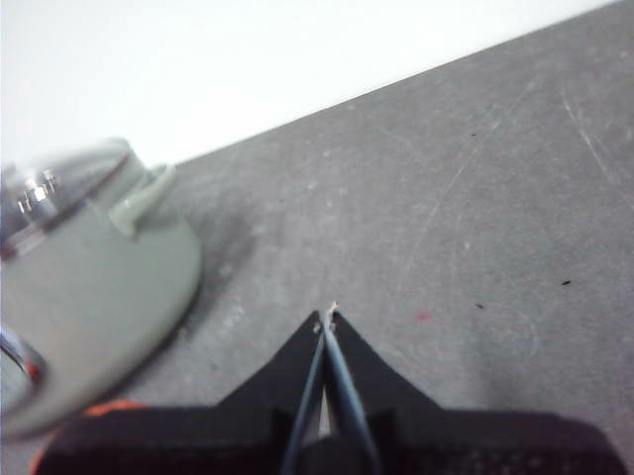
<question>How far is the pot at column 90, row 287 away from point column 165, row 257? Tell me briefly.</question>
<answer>Somewhere around 2.6 inches.</answer>
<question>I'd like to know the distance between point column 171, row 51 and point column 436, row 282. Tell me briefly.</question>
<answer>Just about 24.2 inches.</answer>
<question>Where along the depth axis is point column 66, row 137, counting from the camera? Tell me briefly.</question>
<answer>Estimated at 31.5 inches.</answer>
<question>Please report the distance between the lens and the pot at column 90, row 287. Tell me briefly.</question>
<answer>12.2 inches from the camera.</answer>
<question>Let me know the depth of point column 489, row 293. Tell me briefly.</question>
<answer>Looks like 11.5 inches.</answer>
